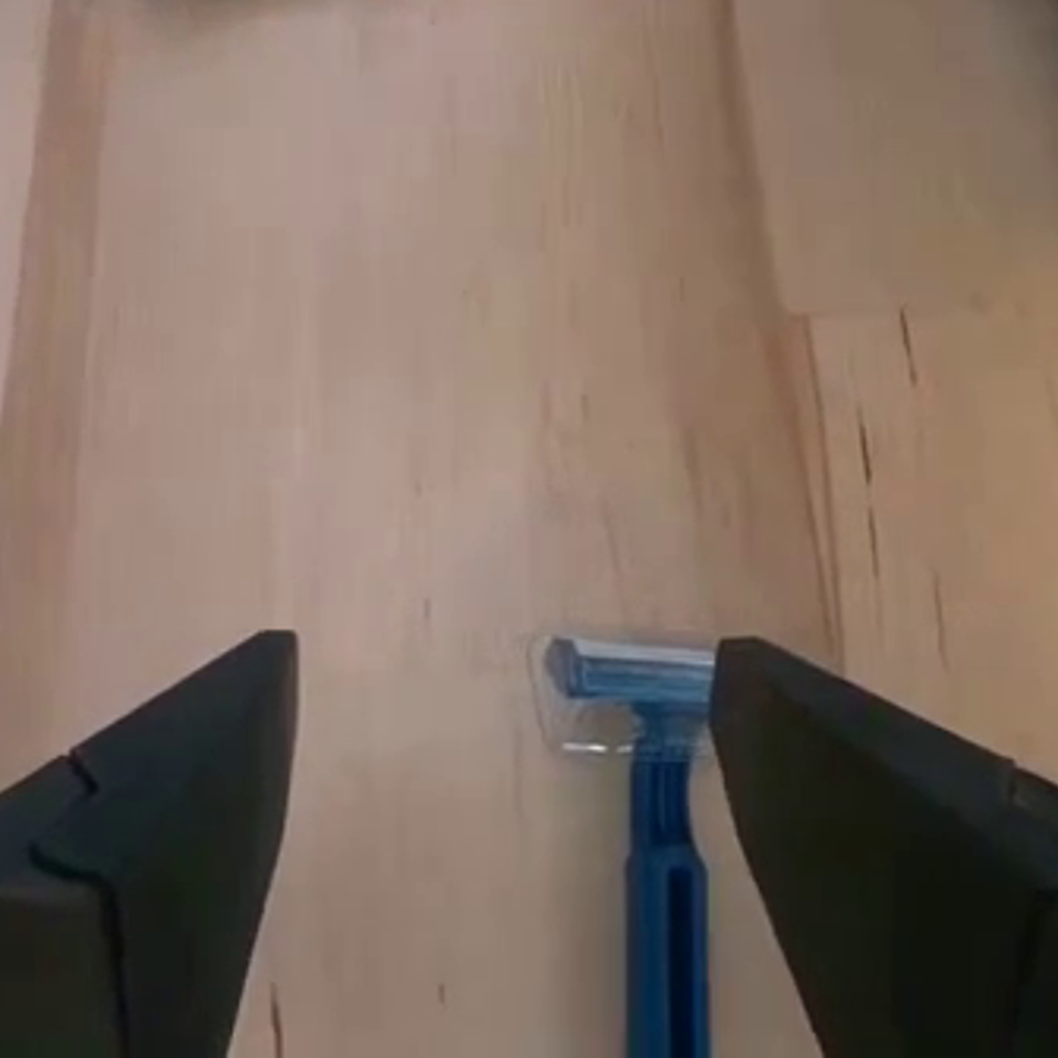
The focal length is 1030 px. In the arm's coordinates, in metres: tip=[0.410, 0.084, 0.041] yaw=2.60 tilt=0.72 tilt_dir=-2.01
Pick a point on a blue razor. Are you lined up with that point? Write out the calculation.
Blue razor: pixel (643, 791)
Going straight down, the gripper lands at: (526, 733)
Error right in the picture ≈ 0.017 m
Error up in the picture ≈ -0.009 m
Picture right, in the arm's axes = (cos(yaw), sin(yaw)) = (cos(2.60), sin(2.60)) = (-0.857, 0.516)
Picture up, in the arm's axes = (-sin(yaw), cos(yaw)) = (-0.516, -0.857)
Move = error right × picture right + error up × picture up = 0.017 × (-0.857, 0.516) + (-0.009) × (-0.516, -0.857) = (-0.010, 0.016) m
Target = tip + move = (0.410, 0.084) + (-0.010, 0.016) = (0.400, 0.100) m
Distance to move = √((-0.010)² + 0.016²) = 0.019 m
Lined up (within 0.02 m)? 0.019 < 0.02, so yes
